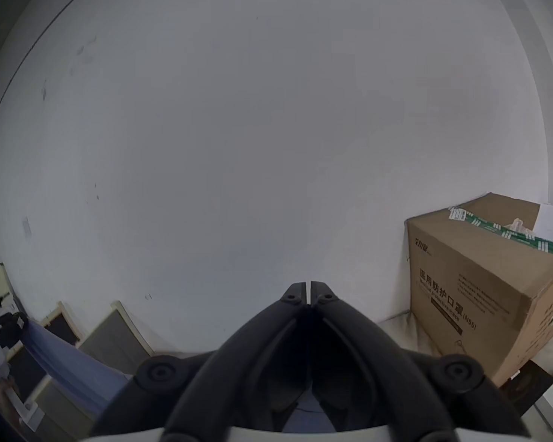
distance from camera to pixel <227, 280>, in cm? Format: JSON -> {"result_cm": 86.4}
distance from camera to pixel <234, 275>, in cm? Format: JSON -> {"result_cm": 85.5}
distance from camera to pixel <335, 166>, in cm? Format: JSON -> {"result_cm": 71.0}
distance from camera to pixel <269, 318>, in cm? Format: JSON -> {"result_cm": 8.0}
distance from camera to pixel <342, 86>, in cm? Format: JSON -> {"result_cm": 62.3}
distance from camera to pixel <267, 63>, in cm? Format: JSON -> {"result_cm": 62.0}
